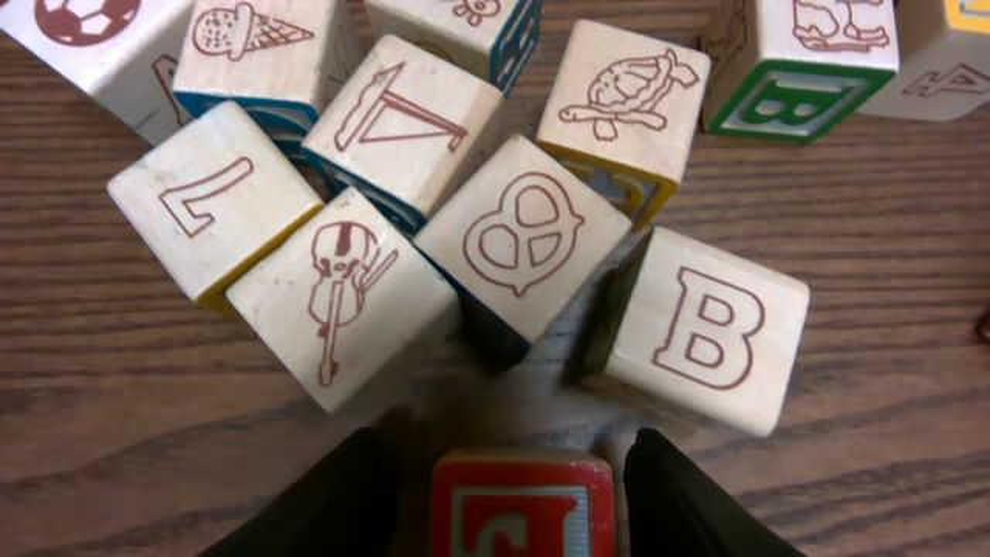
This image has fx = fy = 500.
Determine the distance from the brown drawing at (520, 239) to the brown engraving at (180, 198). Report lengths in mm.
64 mm

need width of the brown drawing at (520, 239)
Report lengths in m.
0.016 m

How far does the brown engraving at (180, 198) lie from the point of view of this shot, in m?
0.093 m

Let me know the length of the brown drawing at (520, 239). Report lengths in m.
0.022 m

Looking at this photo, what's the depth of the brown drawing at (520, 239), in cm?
9.2 cm

